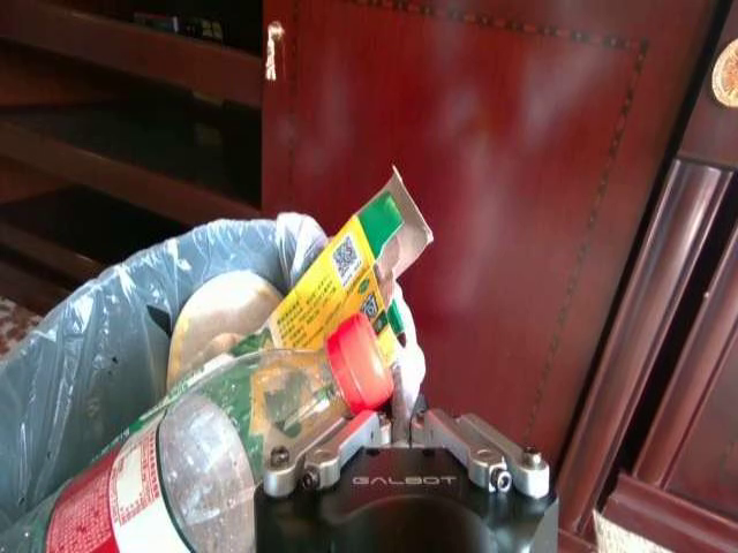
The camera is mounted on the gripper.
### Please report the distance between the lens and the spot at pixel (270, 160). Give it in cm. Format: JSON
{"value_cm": 50.1}

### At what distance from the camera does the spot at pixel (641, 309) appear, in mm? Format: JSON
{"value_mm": 387}

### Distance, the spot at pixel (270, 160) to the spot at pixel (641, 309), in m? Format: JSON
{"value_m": 0.455}

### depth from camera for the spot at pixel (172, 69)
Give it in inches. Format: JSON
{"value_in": 20.4}

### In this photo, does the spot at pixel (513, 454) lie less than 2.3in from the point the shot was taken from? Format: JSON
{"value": false}

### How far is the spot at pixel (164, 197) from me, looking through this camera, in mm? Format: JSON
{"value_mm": 580}

